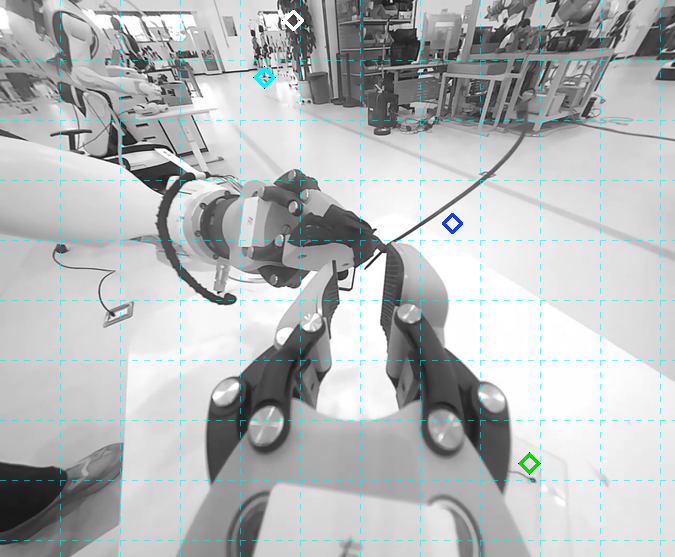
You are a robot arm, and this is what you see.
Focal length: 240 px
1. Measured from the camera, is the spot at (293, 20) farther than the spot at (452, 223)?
Yes
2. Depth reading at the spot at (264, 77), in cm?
540
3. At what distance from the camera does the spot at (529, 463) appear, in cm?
25
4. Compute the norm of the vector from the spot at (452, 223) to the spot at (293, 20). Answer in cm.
501
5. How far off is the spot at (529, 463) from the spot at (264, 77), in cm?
718
